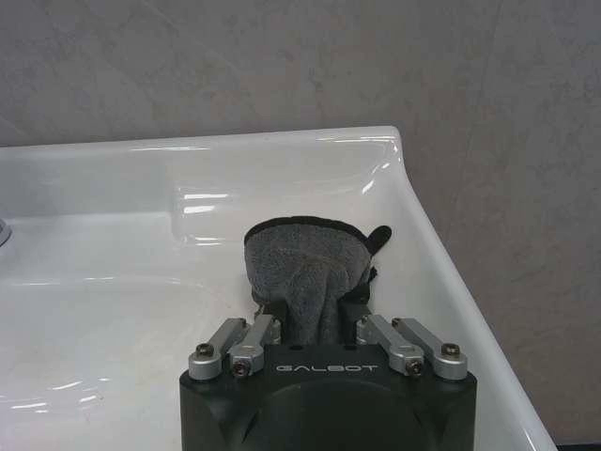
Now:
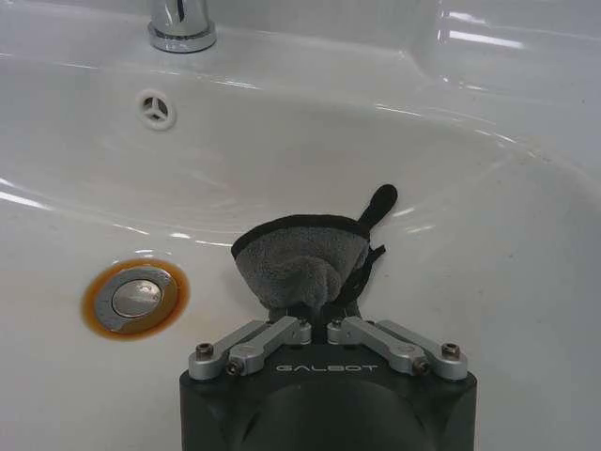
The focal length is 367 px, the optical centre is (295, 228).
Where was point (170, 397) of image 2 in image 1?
out of view
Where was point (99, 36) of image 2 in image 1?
out of view
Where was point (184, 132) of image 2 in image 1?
out of view
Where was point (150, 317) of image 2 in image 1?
out of view
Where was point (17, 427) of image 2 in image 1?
out of view
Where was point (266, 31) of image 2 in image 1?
[57, 217]
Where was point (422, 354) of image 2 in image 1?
on the gripper
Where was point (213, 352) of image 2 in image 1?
on the gripper
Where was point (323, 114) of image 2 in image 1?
[79, 292]
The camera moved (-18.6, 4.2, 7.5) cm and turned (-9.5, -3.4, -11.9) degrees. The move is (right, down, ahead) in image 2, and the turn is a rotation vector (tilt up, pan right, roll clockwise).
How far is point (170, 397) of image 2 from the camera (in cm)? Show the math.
Same point in image 1: out of view, so can't triangulate
Depth ≈ 22.5 cm
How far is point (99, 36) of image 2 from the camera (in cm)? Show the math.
Same point in image 1: out of view, so can't triangulate
Depth ≈ 28.4 cm
